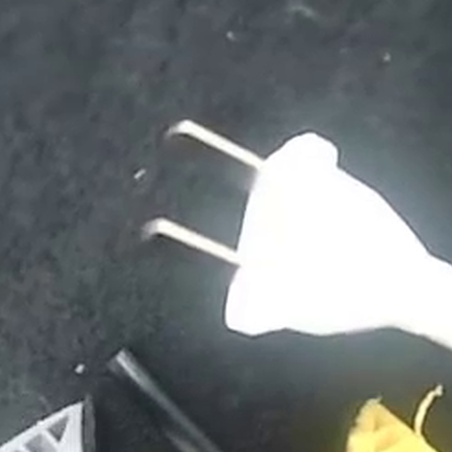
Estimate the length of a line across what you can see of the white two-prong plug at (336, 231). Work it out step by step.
Real size ≈ 2.2 cm
Endpoints: (325, 335), (344, 170)
Size in pixels = sqrt((344 - 325)^2 + (335 - 170)^2) = 166 px
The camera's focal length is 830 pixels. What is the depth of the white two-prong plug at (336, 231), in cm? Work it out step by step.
Distance = focal length * real size / size in pixels = 830 * 2.2 / 166 = 11.0 cm
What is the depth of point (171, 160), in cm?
10.8
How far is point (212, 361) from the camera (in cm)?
11.5
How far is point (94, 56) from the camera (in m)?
0.10
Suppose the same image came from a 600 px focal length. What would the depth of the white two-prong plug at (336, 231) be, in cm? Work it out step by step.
Distance = focal length * real size / size in pixels = 600 * 2.2 / 166 = 8.0 cm
